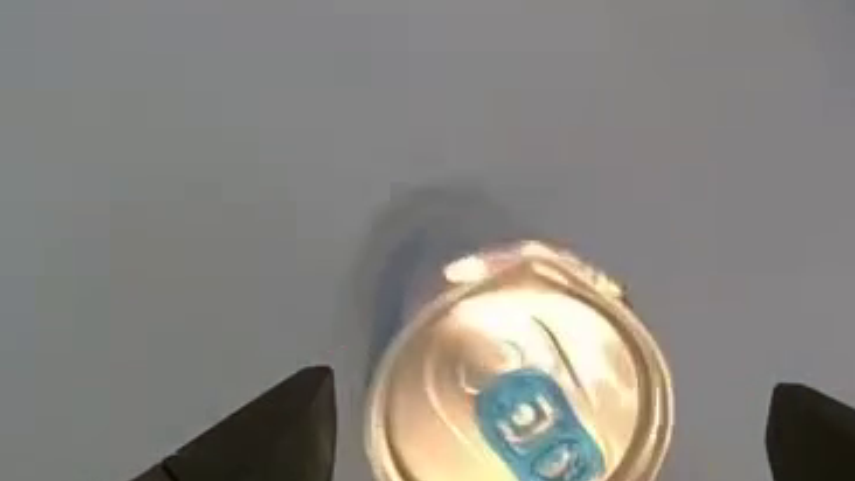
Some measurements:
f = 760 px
Q: Could you estimate how far the can is from the camera? I need it in centimetres. A rough figure will do. Number only.
A: 12
